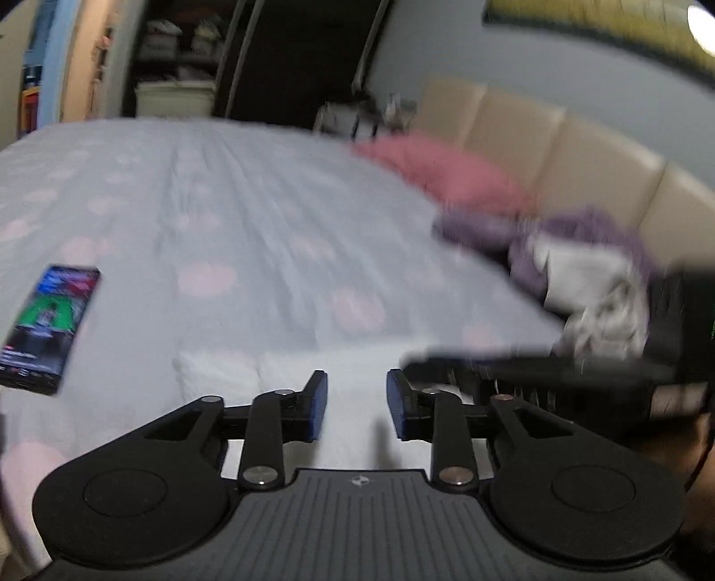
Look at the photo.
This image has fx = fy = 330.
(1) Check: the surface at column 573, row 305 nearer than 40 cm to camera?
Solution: no
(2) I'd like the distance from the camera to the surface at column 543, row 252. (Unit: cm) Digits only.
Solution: 55.9
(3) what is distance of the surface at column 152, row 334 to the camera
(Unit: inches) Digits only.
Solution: 9.9
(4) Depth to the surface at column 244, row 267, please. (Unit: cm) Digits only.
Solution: 37.8
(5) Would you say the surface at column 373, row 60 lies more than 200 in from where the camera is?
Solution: no
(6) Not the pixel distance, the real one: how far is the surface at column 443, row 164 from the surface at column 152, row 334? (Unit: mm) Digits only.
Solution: 1069
